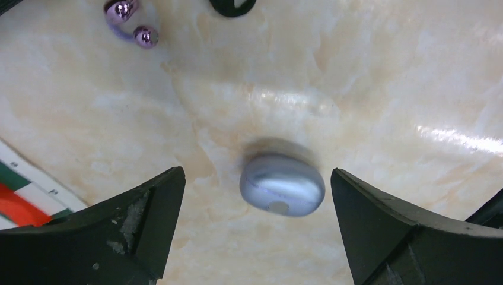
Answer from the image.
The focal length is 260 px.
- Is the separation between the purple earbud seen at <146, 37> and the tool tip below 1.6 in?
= No
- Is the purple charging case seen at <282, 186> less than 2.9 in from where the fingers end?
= Yes
